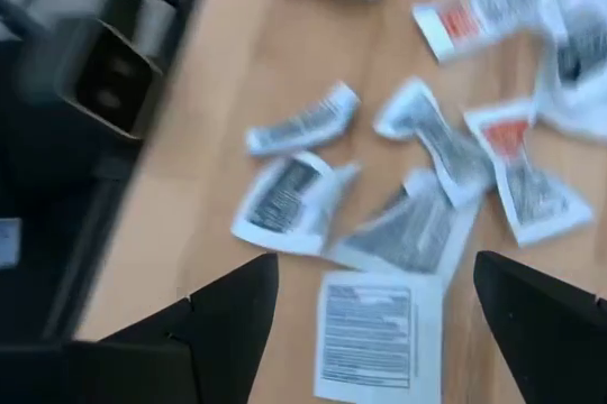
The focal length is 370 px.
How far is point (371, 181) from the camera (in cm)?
16.6
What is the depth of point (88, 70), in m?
0.159
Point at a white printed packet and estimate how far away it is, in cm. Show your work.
Location: (546, 208)
Edges: (503, 104), (558, 235)
Span in the image = √((558 − 503)² + (235 − 104)²) = 142 px
Actual span ≈ 6.0 cm
Depth = focal length × actual span / span in the image = 370 × 6.0 / 142 = 15.6 cm
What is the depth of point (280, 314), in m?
0.156
